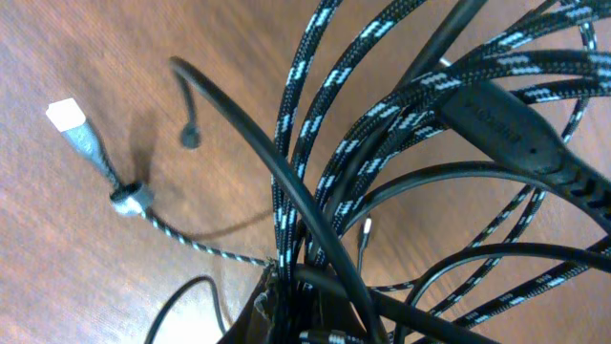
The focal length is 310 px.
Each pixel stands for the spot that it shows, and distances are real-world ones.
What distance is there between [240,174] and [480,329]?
1.153ft

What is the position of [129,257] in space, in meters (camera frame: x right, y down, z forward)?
(-0.127, 0.061, 0.220)

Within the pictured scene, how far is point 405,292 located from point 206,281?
0.20 metres

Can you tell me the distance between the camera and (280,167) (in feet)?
0.26

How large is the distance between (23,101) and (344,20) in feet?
0.74

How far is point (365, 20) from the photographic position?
0.841ft

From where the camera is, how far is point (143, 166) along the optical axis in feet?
0.70

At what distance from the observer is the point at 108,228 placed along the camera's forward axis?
21.2 centimetres

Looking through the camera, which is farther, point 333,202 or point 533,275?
point 533,275

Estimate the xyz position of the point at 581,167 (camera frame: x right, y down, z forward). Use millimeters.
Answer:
(72, -1, 80)

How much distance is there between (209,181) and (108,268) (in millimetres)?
92

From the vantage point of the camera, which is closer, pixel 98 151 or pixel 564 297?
pixel 98 151

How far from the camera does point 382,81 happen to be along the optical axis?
27.1cm

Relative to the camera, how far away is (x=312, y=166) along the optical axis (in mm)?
260

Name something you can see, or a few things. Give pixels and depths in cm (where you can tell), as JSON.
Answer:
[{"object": "white-tipped plug", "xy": [82, 134], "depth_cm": 19.8}, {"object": "black strand", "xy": [263, 146]}]

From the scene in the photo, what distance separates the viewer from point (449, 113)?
0.08 m

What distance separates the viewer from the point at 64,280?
0.682ft

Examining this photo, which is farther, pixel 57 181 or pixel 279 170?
pixel 57 181
